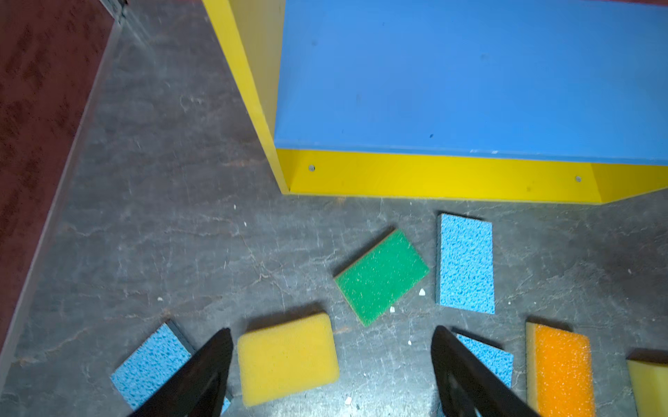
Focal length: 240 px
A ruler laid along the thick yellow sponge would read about 11.2 centimeters.
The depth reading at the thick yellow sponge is 27.5 centimeters.
